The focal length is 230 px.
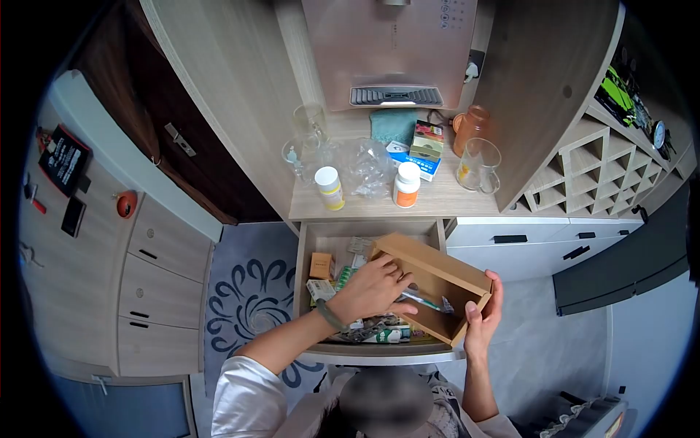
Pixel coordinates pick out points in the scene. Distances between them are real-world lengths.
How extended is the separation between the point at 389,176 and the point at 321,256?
0.827 ft

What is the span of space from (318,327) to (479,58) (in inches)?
27.33

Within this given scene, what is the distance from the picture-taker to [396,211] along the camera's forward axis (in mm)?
488

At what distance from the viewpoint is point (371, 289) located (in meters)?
0.33

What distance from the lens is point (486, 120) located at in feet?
1.37

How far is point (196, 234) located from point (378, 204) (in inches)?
62.25

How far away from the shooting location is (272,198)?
43.7cm

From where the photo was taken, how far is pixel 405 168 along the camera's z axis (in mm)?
407

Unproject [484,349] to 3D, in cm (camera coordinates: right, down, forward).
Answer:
(20.0, 19.5, 29.1)

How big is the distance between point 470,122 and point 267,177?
1.545 feet

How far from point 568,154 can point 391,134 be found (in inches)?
17.51

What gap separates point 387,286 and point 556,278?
1819 mm

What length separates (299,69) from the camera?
0.47 meters

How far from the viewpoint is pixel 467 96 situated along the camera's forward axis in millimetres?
519

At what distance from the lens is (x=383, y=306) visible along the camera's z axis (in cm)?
34.2

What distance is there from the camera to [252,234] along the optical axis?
1.70 meters

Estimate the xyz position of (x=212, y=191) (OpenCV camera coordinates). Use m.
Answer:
(-1.002, -0.262, 1.247)

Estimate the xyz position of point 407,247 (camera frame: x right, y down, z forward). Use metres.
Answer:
(0.075, 0.027, 0.367)
